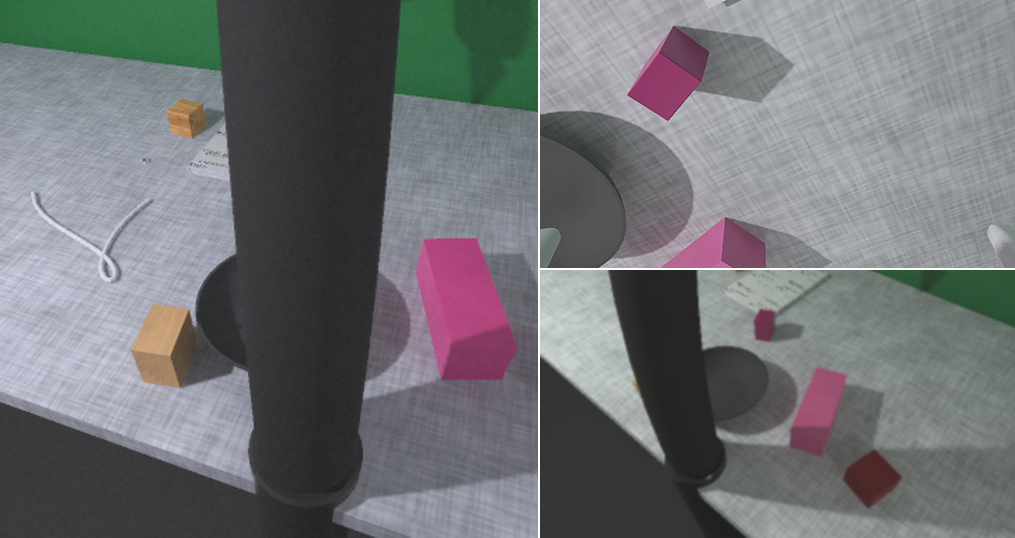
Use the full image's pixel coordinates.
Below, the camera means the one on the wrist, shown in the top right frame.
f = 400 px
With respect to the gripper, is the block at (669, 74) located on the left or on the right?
left

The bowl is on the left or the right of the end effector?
left

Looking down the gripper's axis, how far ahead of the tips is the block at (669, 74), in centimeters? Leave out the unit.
15.4

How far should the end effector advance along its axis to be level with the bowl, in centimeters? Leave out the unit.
19.8

